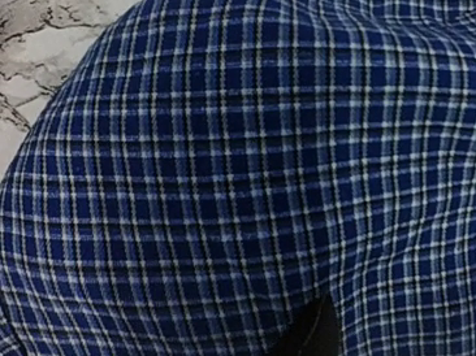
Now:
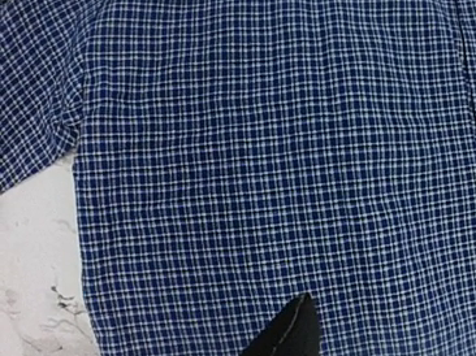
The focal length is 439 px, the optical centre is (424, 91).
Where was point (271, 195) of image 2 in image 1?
out of view
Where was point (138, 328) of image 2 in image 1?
out of view
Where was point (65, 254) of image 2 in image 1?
out of view
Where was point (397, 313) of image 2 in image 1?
out of view
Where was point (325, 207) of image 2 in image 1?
out of view
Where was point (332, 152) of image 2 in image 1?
out of view
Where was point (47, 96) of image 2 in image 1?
out of view
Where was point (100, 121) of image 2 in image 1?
out of view
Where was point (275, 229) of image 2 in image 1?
out of view
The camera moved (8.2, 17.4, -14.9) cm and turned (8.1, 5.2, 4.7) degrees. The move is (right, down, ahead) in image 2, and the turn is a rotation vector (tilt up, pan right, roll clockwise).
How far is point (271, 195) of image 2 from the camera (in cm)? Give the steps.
In image 1: out of view, so can't triangulate
Depth ≈ 21.9 cm
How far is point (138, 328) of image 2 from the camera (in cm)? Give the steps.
In image 1: out of view, so can't triangulate
Depth ≈ 17.4 cm
